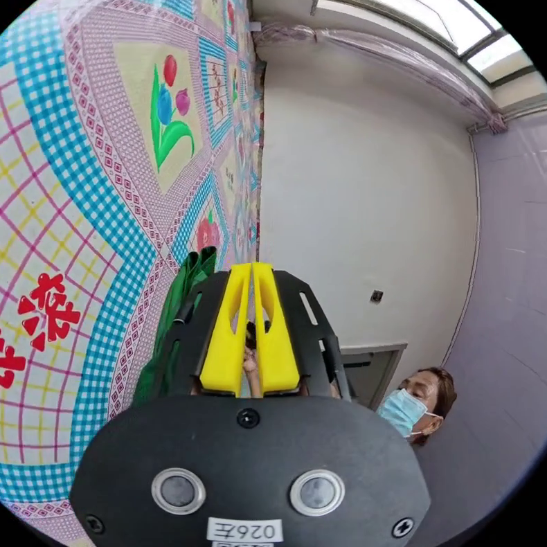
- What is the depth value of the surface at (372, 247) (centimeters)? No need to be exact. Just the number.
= 146
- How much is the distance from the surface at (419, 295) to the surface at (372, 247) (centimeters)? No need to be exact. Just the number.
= 76
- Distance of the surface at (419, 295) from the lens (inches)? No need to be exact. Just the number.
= 63
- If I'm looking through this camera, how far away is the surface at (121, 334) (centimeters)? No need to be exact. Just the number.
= 14
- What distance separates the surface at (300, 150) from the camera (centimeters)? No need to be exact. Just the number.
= 127
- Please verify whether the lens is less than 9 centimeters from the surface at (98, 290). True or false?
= false
